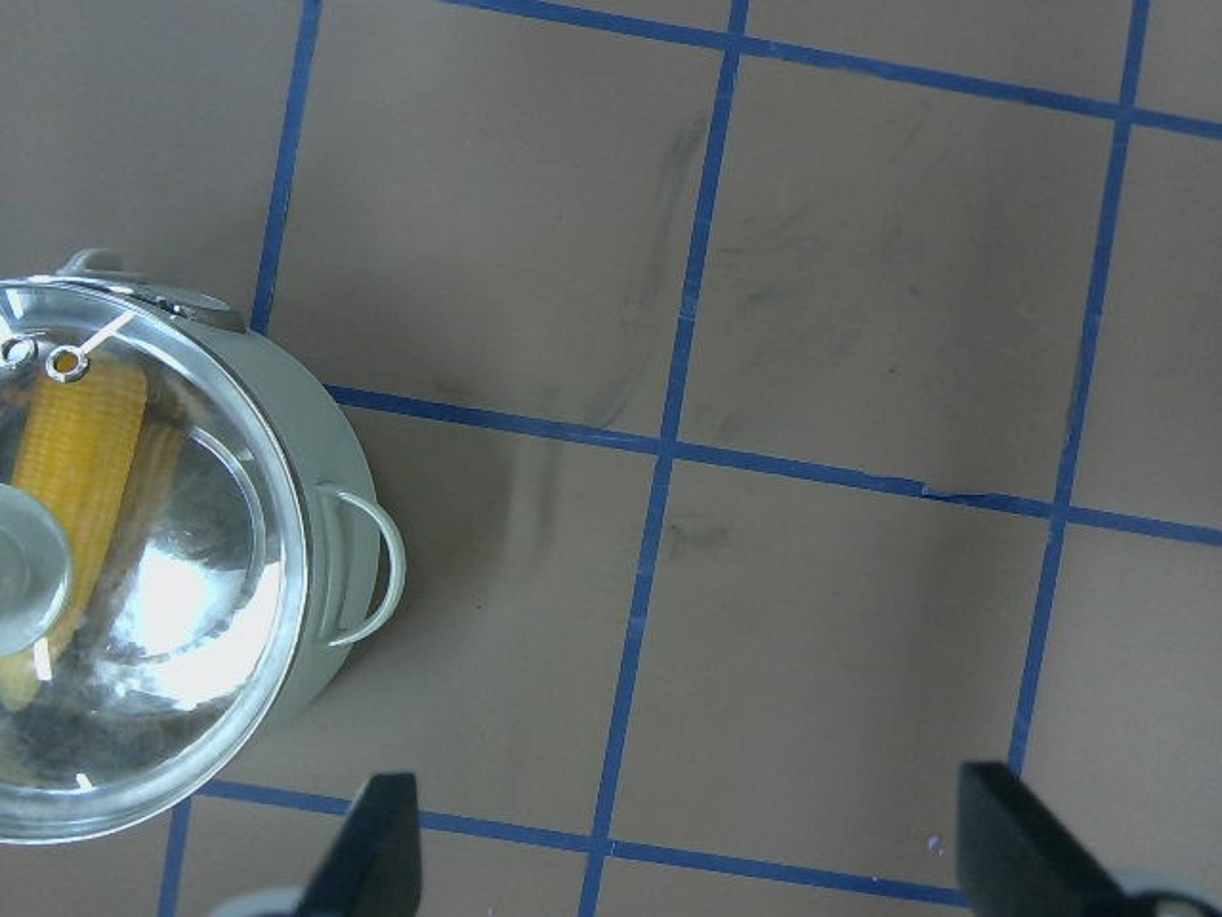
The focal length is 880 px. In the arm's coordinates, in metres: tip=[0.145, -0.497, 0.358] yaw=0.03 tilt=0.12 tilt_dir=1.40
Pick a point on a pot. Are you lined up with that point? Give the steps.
Pot: at (197, 530)
Spot straight below the gripper: (625, 573)
Offset right in the image ≈ -0.227 m
Offset up in the image ≈ 0.033 m
Image right, in the arm's axes = (cos(yaw), sin(yaw)) = (cos(0.03), sin(0.03)) = (1.000, 0.030)
Image up, in the arm's axes = (-sin(yaw), cos(yaw)) = (-0.030, 1.000)
Move = offset right · image right + offset up · image up = -0.227 · (1.000, 0.030) + 0.033 · (-0.030, 1.000) = (-0.228, 0.026) m
Goal = tip + move = (0.145, -0.497) + (-0.228, 0.026) = (-0.083, -0.471) m
Length of the move = √((-0.228)² + 0.026²) = 0.229 m
Lined up (within 0.02 m)? 0.229 ≥ 0.02, so no
